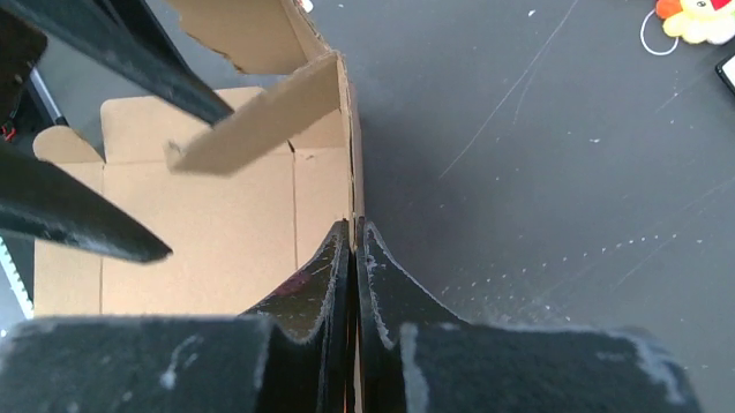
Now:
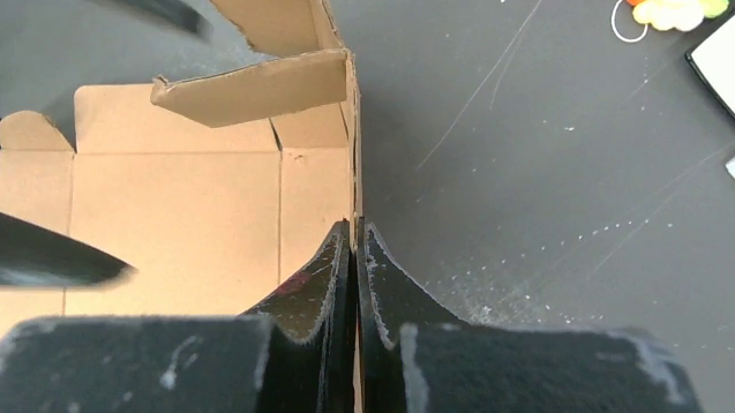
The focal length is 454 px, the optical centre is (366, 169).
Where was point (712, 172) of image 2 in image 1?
out of view
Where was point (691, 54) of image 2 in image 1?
[722, 67]
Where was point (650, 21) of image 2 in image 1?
[680, 34]
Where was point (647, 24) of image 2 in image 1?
[678, 37]
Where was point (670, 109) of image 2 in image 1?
[702, 122]
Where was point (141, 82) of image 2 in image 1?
hidden
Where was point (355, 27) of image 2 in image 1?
[386, 39]
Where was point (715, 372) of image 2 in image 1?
out of view
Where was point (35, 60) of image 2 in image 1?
[97, 68]
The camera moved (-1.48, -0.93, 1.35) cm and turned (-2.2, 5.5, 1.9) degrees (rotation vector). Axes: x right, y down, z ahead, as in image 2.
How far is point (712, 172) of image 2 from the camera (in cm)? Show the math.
Match in image 1: out of view, so can't triangulate
Depth ≈ 32.3 cm
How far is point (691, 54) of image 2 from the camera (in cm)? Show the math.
Match in image 1: (722, 67)
Lens distortion: small
Without the rotation = (722, 67) rotated by (2.2, -5.5, -1.9) degrees = (656, 45)
Shift in x = 656 - 691 = -35 px
Pixels from centre = 656 - 366 = 290 px
Depth = (focal length * move right - pixels from centre * move ahead) / shift = (454 * (-1.48) - 290 * 1.35) / (-35) = (-671.92 - 391.5) / (-35) = -1063.42 / (-35) = 30.4 cm
